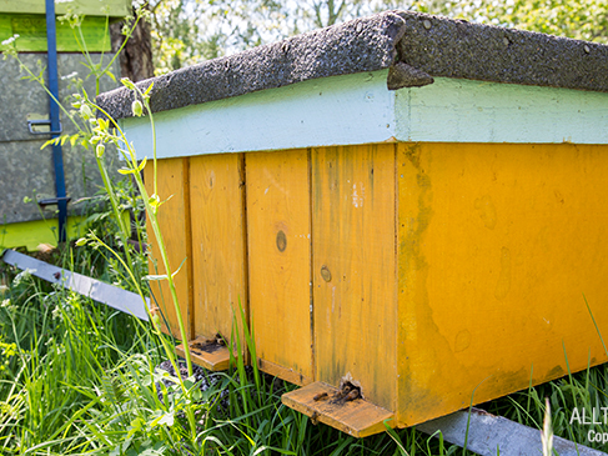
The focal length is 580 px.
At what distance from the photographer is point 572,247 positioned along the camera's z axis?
1.35m

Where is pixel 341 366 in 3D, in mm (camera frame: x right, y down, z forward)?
(80, 294, 1239)

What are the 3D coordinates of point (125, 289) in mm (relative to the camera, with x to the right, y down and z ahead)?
(-716, 245, 2341)

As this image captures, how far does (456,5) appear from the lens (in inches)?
336

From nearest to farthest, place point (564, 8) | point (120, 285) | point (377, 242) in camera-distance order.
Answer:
point (377, 242) → point (120, 285) → point (564, 8)

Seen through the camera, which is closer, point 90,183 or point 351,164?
point 351,164

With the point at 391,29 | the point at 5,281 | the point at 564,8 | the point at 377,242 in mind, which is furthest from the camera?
the point at 564,8

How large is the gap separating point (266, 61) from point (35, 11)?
8.07 feet

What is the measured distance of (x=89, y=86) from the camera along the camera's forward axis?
3.35 meters

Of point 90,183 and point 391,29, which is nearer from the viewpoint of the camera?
point 391,29

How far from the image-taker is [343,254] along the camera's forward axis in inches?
47.4

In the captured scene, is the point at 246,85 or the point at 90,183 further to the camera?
the point at 90,183

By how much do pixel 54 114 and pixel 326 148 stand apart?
2531 millimetres

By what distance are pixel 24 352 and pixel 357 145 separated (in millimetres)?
1375

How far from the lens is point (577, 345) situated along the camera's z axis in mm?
1398

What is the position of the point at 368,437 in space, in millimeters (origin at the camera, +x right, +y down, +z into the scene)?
(161, 519, 1443)

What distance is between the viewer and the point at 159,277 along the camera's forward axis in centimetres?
114

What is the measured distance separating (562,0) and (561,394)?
8.45m

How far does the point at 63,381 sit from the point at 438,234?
4.09 ft

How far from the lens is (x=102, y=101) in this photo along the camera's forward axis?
1851 mm

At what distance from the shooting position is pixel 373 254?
1125 mm

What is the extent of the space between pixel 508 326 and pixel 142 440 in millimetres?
849

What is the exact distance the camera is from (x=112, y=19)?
11.1 feet
